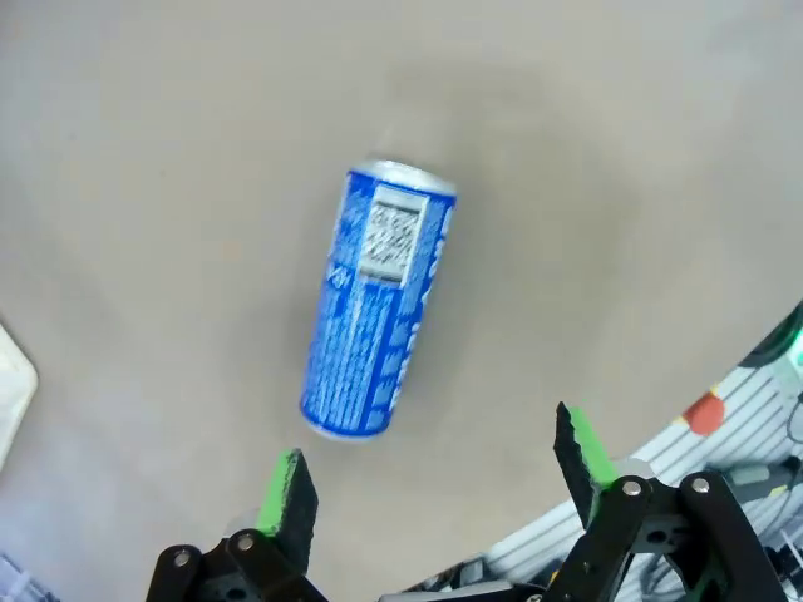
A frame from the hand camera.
will need to grip the blue can, how wide is it
Answer: 2.0 inches
If you measured the blue can with a tape, what would you get along its longest side?
Answer: 5.4 inches
I want to know how far the blue can is from the camera.
Answer: 7.6 inches
